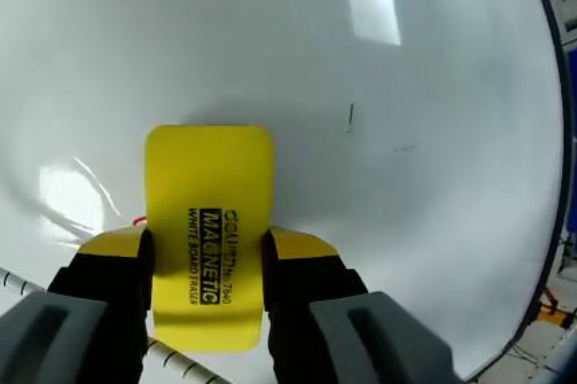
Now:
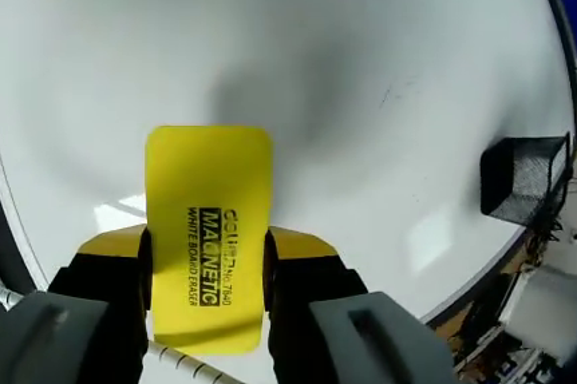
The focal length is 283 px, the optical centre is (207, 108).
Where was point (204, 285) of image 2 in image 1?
moved
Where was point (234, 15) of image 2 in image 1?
[22, 54]
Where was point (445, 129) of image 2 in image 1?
hidden
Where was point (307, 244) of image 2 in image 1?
on the gripper
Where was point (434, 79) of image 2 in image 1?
hidden
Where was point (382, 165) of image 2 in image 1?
hidden
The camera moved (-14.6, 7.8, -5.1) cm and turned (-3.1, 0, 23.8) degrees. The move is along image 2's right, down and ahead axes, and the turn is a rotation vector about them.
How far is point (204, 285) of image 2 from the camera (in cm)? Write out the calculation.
In image 1: it moved, so can't triangulate
Estimated depth: about 8.9 cm
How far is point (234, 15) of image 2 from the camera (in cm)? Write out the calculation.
In image 1: (22, 54)
Lens distortion: too large to triangulate
Estimated depth: about 20.2 cm
